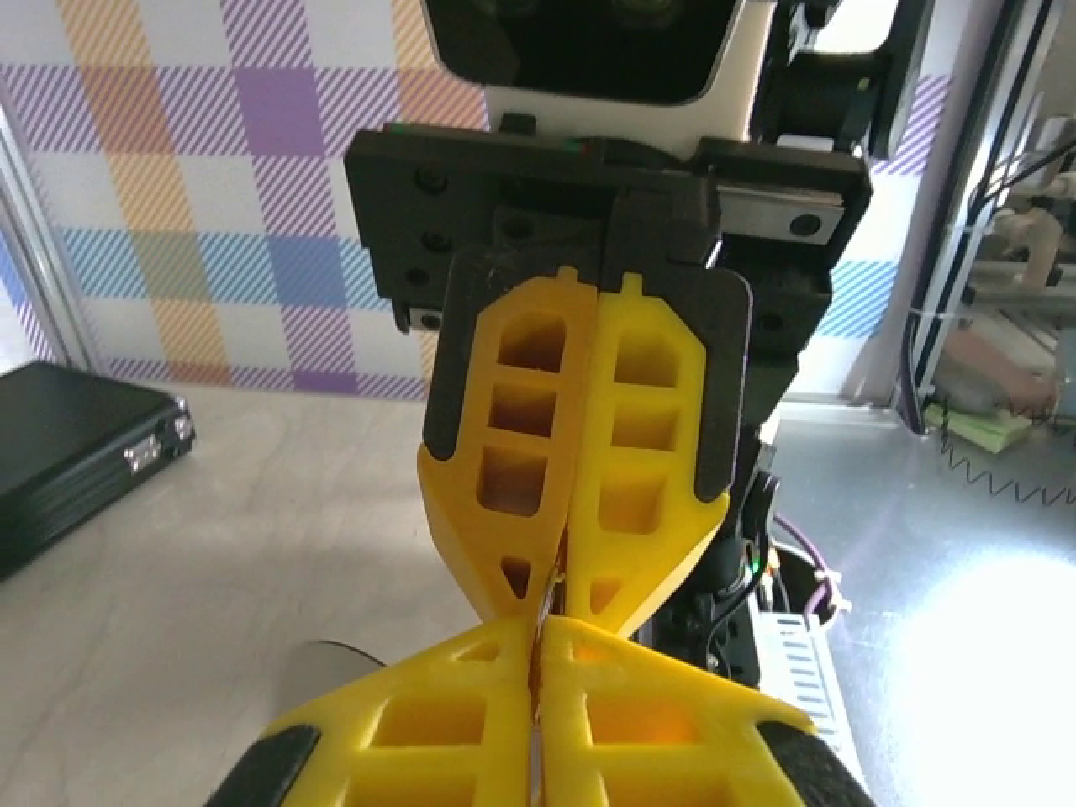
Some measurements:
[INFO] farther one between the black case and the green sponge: The green sponge
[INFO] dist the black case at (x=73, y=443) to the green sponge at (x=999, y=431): 34.5 inches
